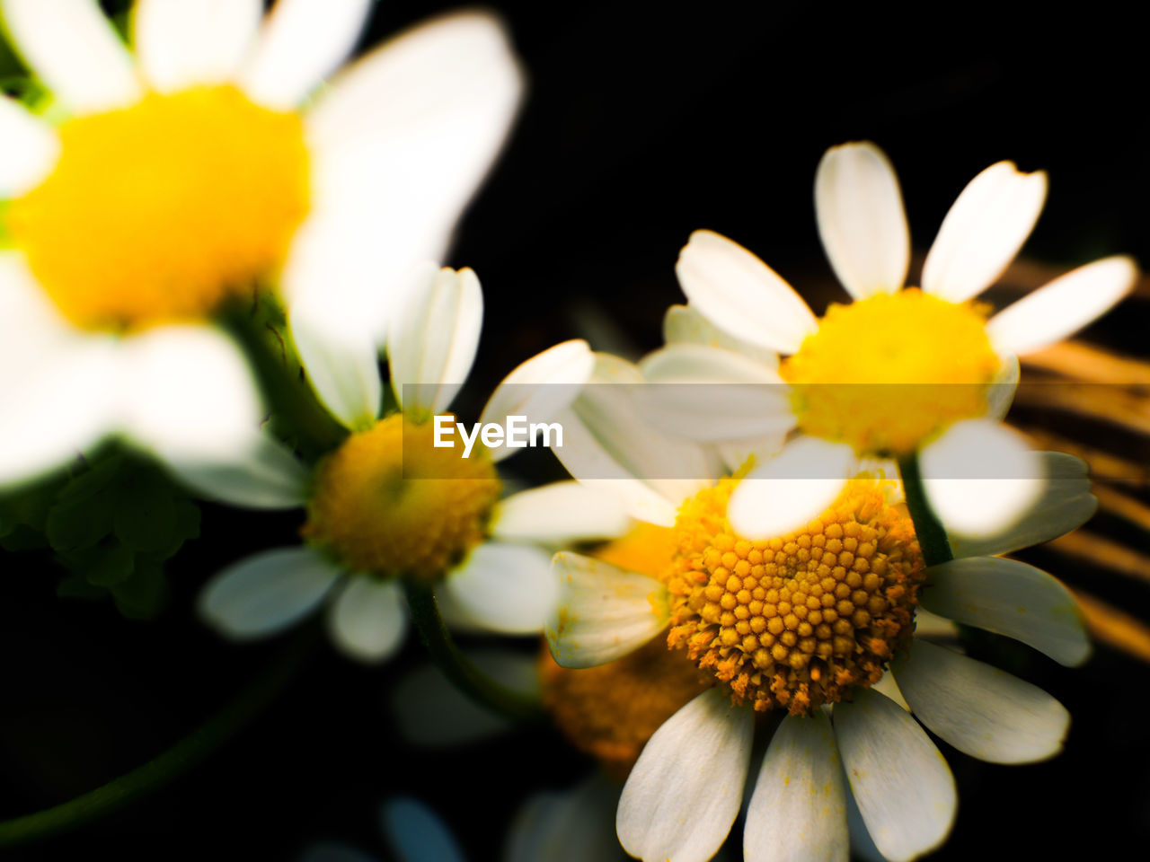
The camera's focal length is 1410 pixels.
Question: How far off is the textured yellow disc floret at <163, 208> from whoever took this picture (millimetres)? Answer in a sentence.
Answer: The textured yellow disc floret at <163, 208> has a depth from the camera of 40 millimeters.

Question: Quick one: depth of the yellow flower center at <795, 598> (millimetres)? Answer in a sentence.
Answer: Measured from the camera, the yellow flower center at <795, 598> is 47 millimeters away.

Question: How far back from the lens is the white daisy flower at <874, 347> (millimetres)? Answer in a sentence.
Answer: The z-distance from the camera to the white daisy flower at <874, 347> is 44 millimeters.

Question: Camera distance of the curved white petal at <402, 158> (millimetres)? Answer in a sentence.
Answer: Seen from the camera, the curved white petal at <402, 158> lies at a depth of 43 millimeters.

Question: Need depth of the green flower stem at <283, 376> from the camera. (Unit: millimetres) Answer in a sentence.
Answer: The estimated depth of the green flower stem at <283, 376> from the camera is 44 millimeters.

